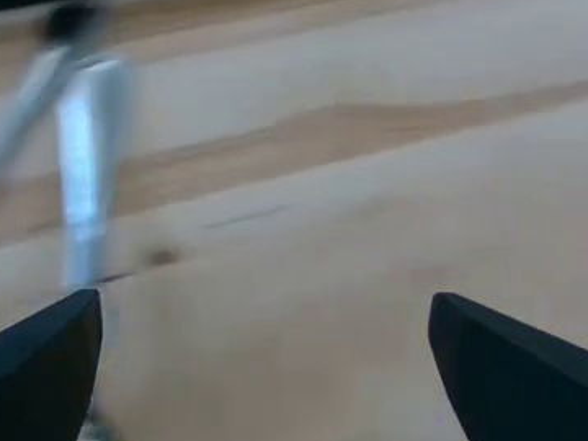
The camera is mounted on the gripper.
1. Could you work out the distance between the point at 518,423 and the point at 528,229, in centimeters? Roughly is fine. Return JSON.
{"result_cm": 15}
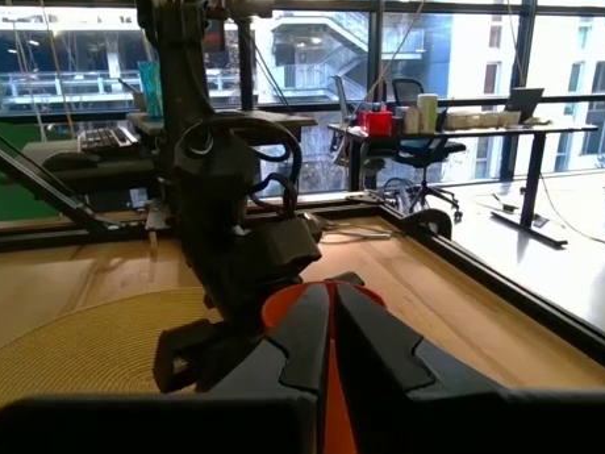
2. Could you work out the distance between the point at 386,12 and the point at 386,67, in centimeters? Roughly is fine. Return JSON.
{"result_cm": 42}
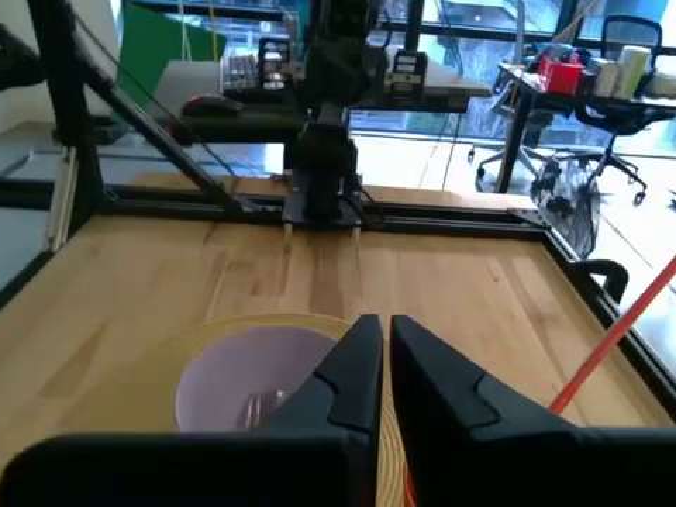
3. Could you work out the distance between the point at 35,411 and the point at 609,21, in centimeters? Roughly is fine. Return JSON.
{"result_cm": 320}
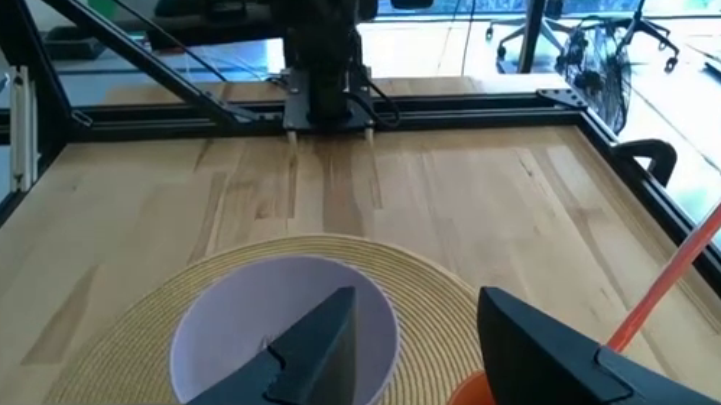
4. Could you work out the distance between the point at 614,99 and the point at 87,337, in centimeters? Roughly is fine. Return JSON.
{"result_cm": 241}
